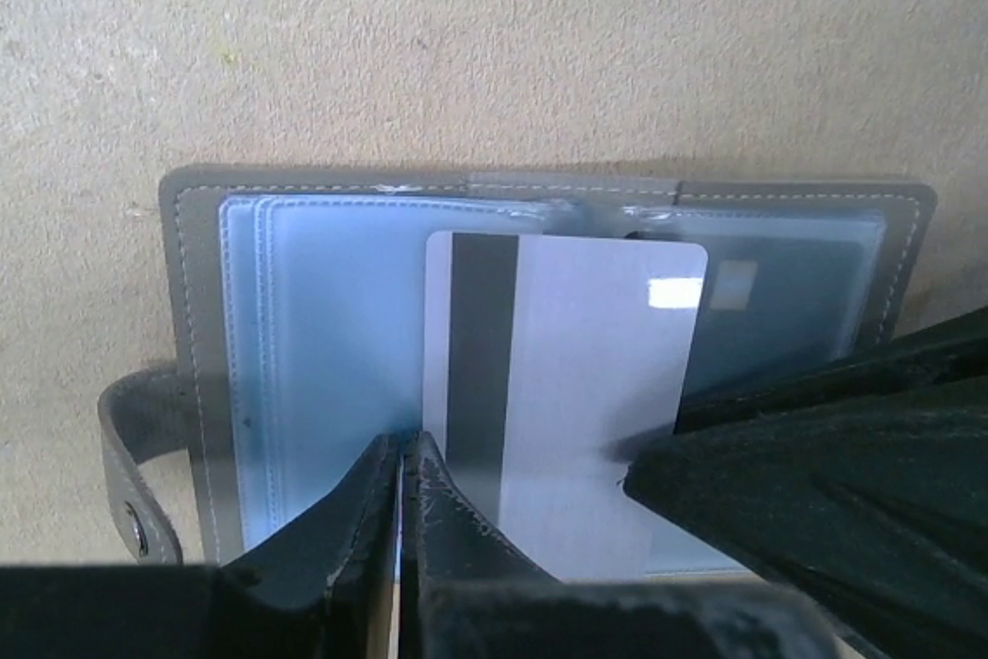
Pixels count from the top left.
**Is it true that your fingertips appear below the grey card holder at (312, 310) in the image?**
yes

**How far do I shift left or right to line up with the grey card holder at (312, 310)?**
17 millimetres to the left

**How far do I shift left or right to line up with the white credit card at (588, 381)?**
39 millimetres to the right

